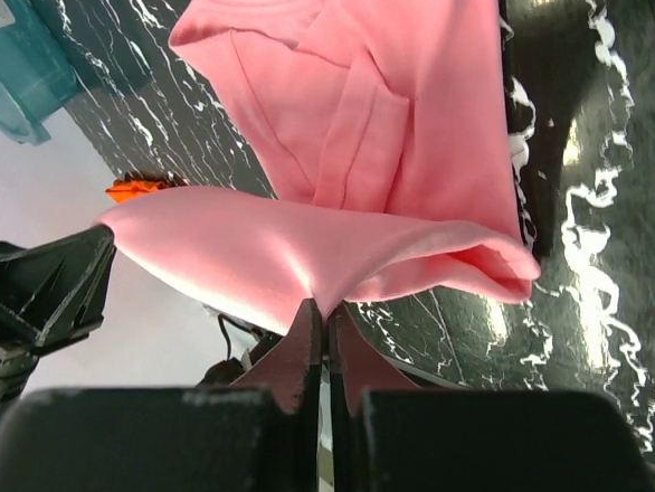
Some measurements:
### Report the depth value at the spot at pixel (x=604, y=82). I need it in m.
~0.172 m

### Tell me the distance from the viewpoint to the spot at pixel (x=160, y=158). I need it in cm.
~53.9 cm

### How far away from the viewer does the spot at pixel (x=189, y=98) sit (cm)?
~39.6 cm

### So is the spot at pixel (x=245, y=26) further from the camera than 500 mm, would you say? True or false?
False

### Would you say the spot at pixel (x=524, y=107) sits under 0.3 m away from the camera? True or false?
True

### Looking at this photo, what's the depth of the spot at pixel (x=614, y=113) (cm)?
~17.6 cm

